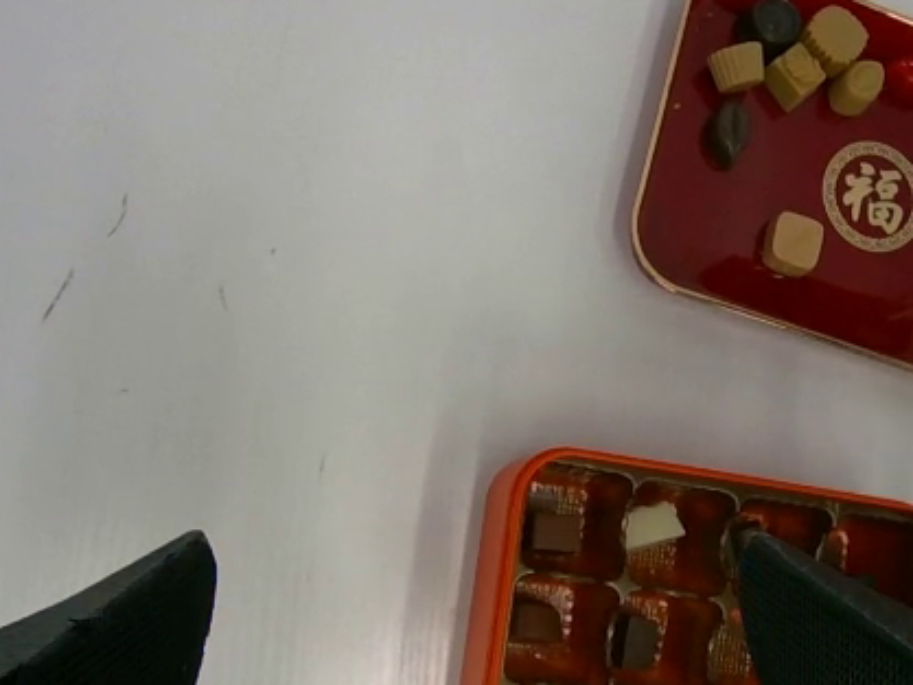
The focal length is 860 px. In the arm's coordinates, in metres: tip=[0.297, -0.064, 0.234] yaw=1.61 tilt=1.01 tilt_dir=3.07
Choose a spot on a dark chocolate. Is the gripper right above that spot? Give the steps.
Dark chocolate: pixel (771, 22)
Where the gripper would land: (389, 562)
Offset right in the picture ≈ 0.170 m
Offset up in the picture ≈ 0.247 m
Picture right, in the arm's axes = (cos(yaw), sin(yaw)) = (cos(1.61), sin(1.61)) = (-0.039, 0.999)
Picture up, in the arm's axes = (-sin(yaw), cos(yaw)) = (-0.999, -0.039)
Move = offset right · picture right + offset up · picture up = 0.170 · (-0.039, 0.999) + 0.247 · (-0.999, -0.039) = (-0.253, 0.160) m
Goal = tip + move = (0.297, -0.064) + (-0.253, 0.160) = (0.044, 0.096) m
Length of the move = √((-0.253)² + 0.160²) = 0.299 m
Lined up (within 0.02 m)? 0.299 ≥ 0.02, so no
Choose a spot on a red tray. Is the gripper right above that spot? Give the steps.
Red tray: pixel (898, 303)
Where the gripper would land: (389, 562)
Offset right in the picture ≈ 0.239 m
Offset up in the picture ≈ 0.123 m
Picture right, in the arm's axes = (cos(yaw), sin(yaw)) = (cos(1.61), sin(1.61)) = (-0.039, 0.999)
Picture up, in the arm's axes = (-sin(yaw), cos(yaw)) = (-0.999, -0.039)
Move = offset right · picture right + offset up · picture up = 0.239 · (-0.039, 0.999) + 0.123 · (-0.999, -0.039) = (-0.132, 0.234) m
Goal = tip + move = (0.297, -0.064) + (-0.132, 0.234) = (0.165, 0.170) m
Length of the move = √((-0.132)² + 0.234²) = 0.269 m
Lined up (within 0.02 m)? 0.269 ≥ 0.02, so no
